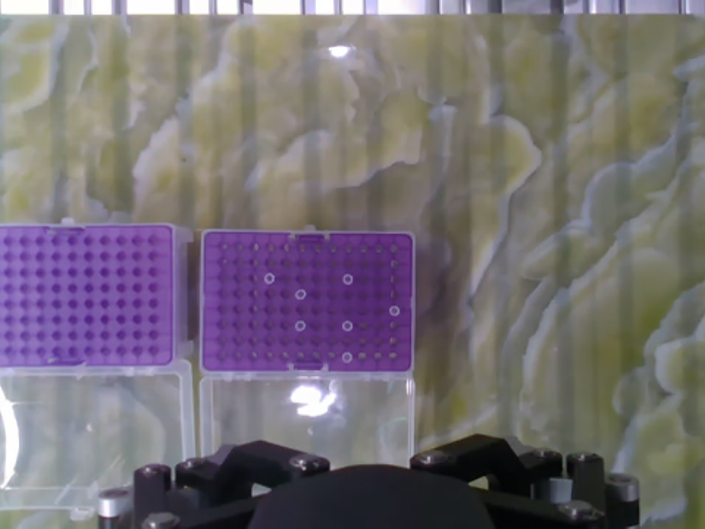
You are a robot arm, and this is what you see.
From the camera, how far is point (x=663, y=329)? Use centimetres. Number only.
41.8
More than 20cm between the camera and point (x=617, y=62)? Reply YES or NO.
YES
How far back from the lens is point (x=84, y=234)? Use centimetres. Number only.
38.2
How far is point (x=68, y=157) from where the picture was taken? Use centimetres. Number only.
42.7
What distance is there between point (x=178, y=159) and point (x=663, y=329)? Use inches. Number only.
12.9
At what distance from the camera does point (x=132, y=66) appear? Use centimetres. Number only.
42.6
